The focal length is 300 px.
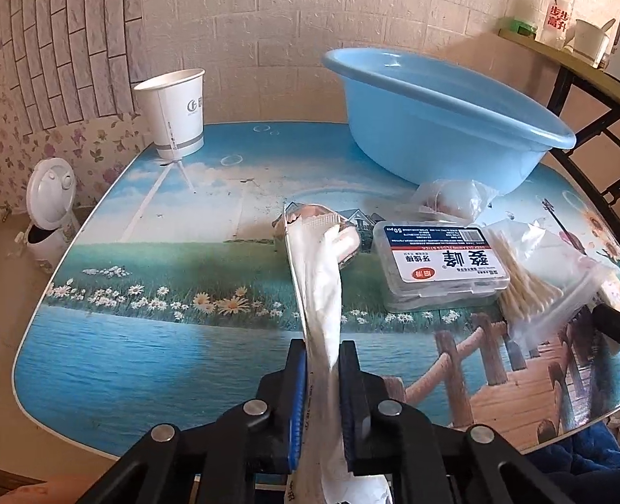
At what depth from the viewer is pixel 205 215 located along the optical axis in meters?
0.22

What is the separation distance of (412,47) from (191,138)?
23.74 inches

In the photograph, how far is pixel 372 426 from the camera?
2.77 inches

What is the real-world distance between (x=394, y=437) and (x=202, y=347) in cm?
11.0

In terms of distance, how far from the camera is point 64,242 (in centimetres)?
78.6

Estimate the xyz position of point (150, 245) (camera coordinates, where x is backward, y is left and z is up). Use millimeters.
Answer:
(-195, 114, 6)

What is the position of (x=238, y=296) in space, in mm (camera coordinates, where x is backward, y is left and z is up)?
(-167, 41, -25)

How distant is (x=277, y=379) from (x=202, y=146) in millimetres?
284

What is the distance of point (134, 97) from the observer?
67.9 cm

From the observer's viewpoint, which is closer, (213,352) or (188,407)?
(188,407)

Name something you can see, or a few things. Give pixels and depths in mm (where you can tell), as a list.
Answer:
- small white bin [48,213]
- pink case [349,238]
- light blue basin [442,110]: 170 mm
- floss-pick box [442,261]: 156 mm
- clear bag [451,197]
- cotton swab bag [541,282]: 148 mm

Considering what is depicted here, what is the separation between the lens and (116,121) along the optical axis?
72.8cm

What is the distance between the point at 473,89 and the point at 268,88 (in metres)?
0.53

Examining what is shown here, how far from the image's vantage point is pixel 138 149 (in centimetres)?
80.7

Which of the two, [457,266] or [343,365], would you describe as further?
[457,266]

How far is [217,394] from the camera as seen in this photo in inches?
4.99

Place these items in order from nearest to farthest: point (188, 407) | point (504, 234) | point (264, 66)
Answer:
point (188, 407), point (504, 234), point (264, 66)

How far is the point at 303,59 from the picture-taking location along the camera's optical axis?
0.63 m
